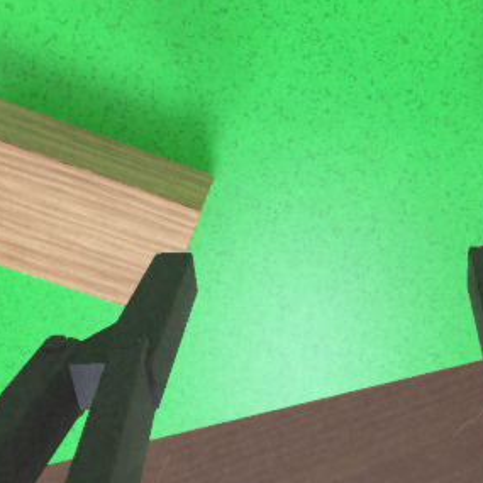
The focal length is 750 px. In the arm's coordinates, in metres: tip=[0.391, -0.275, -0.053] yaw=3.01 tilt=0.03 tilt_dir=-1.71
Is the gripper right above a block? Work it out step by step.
Block: at (63, 200)
Where the gripper would land: (335, 195)
Offset right in the image ~ -0.073 m
Offset up in the image ~ 0.012 m
Image right, in the arm's axes = (cos(yaw), sin(yaw)) = (cos(3.01), sin(3.01)) = (-0.991, 0.131)
Image up, in the arm's axes = (-sin(yaw), cos(yaw)) = (-0.131, -0.991)
Move = offset right * image right + offset up * image up = -0.073 * (-0.991, 0.131) + 0.012 * (-0.131, -0.991) = (0.071, -0.021) m
New position = tip + move = (0.391, -0.275) + (0.071, -0.021) = (0.462, -0.296) m
Length of the move = sqrt(0.071**2 + (-0.021)**2) = 0.074 m
Lined up (within 0.02 m)? 0.074 >= 0.02, so no
